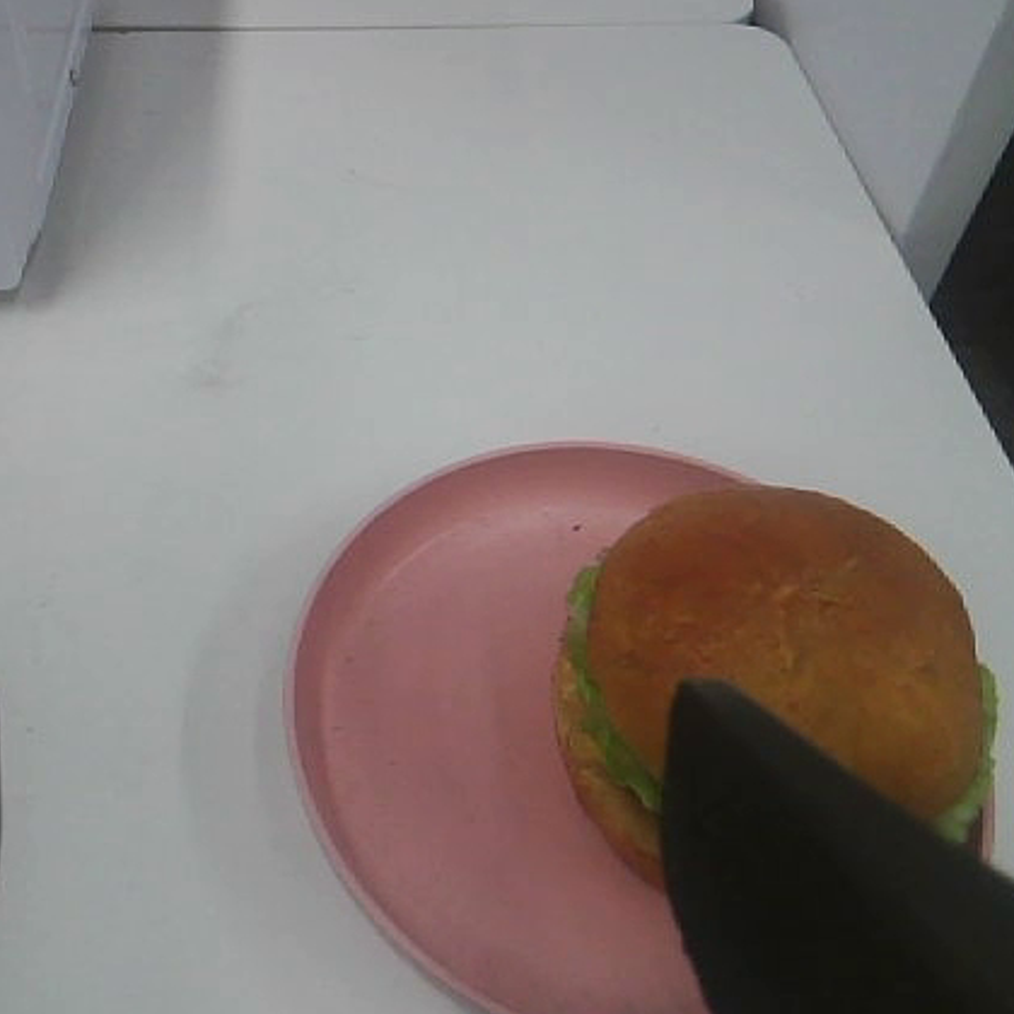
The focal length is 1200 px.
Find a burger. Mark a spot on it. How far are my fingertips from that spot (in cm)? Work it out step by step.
Where the fingertips would meet: pixel (337, 760), depth ≈ 12.0 cm
Burger: pixel (771, 667), depth ≈ 29.4 cm
Ahead = object depth − fingertip depth = 29.4 − 12.0 = 17.4 cm
Right of the fingertips ≈ 10.6 cm
Down from the fingertips ≈ 2.2 cm
Straight-line distance = √(ahead² + right² + down²) = √(17.4² + 10.6² + 2.2²) = 20.5 cm
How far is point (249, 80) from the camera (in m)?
0.665
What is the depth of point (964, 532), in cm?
45.2
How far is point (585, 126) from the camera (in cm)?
63.5
